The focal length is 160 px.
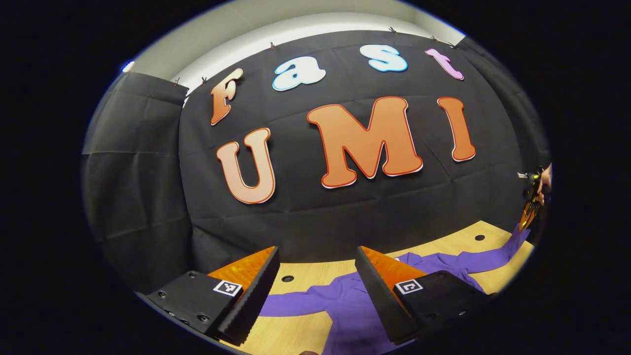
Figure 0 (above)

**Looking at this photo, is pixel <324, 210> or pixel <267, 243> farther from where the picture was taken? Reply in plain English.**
Seen from the camera, of pixel <324, 210> and pixel <267, 243> the further one is pixel <267, 243>.

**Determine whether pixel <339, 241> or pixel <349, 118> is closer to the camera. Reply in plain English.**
Looking at pixel <339, 241> and pixel <349, 118>, the camera sits closer to pixel <349, 118>.

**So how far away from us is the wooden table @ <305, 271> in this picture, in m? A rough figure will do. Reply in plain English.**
The wooden table @ <305, 271> has a depth from the camera of 0.63 metres.

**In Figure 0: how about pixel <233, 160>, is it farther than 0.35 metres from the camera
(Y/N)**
Y

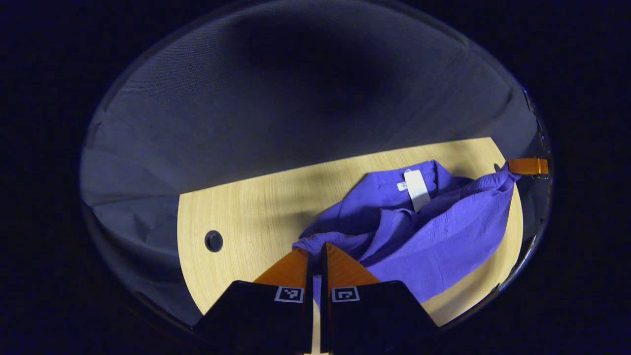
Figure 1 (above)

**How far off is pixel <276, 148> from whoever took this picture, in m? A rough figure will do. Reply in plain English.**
Relative to the camera, pixel <276, 148> sits at a depth of 0.25 metres.

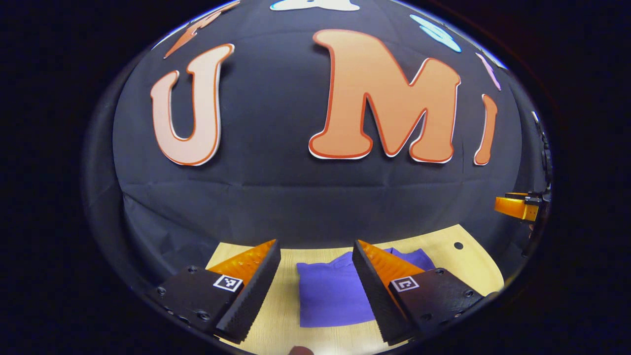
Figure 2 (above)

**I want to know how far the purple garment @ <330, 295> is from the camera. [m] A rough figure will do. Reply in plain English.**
The estimated depth of the purple garment @ <330, 295> from the camera is 0.32 metres.

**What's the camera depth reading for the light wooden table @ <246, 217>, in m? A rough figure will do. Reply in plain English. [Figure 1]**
The depth of the light wooden table @ <246, 217> is 0.30 metres.

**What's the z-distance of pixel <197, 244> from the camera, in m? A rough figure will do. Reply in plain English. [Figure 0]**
The range from the camera to pixel <197, 244> is 0.68 metres.

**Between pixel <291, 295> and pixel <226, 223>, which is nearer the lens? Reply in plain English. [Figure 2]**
Depth-wise, of pixel <226, 223> and pixel <291, 295>, the nearer is pixel <291, 295>.

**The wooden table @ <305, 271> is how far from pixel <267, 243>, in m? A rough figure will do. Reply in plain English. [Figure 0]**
As the crow flies, pixel <267, 243> to the wooden table @ <305, 271> is 0.24 metres.

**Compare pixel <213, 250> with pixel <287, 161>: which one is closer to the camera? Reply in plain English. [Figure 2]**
Looking at pixel <213, 250> and pixel <287, 161>, the camera sits closer to pixel <287, 161>.

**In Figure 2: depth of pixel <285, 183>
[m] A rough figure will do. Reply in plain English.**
The estimated depth of pixel <285, 183> from the camera is 0.37 metres.

